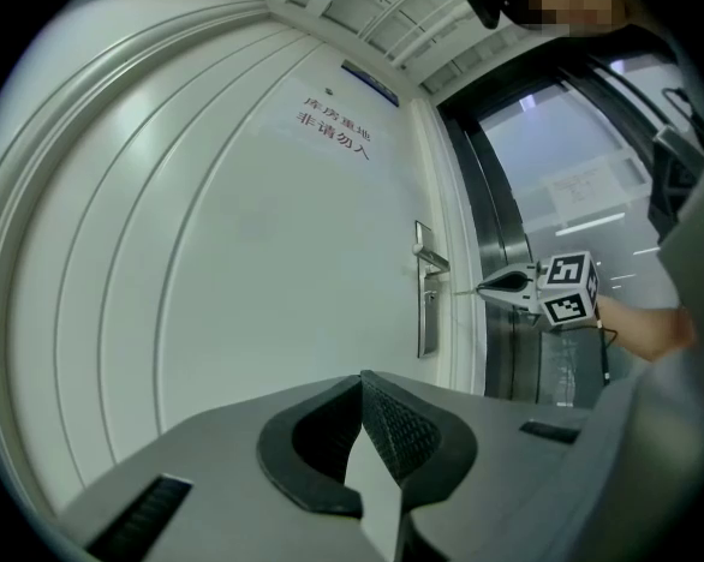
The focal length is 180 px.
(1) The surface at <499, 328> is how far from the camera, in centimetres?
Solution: 52.0 cm
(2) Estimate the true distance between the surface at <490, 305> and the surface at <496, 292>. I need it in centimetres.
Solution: 40.0 cm
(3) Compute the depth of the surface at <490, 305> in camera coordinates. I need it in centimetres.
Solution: 56.3 cm
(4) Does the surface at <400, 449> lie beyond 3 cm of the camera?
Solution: Yes
